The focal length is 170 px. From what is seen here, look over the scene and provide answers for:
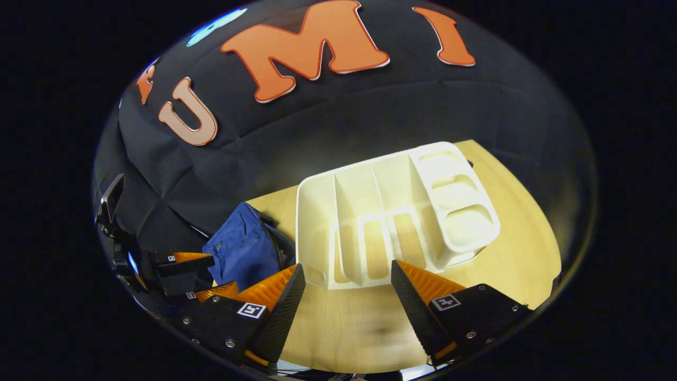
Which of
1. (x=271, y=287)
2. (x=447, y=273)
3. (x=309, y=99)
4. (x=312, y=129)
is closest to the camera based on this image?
(x=271, y=287)

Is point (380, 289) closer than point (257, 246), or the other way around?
point (380, 289)

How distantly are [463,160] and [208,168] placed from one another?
82.1 cm

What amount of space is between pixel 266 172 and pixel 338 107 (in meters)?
0.38

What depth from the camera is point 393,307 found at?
0.27 meters

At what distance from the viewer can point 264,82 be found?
1.020ft

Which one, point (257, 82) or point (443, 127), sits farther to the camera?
point (443, 127)

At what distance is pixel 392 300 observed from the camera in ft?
0.93

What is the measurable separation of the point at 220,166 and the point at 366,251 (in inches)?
24.46

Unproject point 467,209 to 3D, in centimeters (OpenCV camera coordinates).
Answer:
(20.7, 2.6, 21.7)

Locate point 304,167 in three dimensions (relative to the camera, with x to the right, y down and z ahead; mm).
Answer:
(-125, -111, 593)

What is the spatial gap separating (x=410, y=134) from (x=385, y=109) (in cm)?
13.5

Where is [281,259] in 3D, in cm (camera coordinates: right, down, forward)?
(-14.5, 18.4, 38.3)

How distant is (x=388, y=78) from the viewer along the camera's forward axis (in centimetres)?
32.4

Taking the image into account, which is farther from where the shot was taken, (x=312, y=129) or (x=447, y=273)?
(x=312, y=129)

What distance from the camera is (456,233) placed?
204mm

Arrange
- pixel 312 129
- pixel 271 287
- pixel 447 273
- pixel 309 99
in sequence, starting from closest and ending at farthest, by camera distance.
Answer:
pixel 271 287 < pixel 447 273 < pixel 309 99 < pixel 312 129

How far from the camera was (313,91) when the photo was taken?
1.172 ft

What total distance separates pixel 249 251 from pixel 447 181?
0.48 m

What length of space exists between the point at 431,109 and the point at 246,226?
2.234ft

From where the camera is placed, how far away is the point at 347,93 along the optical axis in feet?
1.20

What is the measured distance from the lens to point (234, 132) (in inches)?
16.87

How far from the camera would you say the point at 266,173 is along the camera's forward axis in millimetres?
606
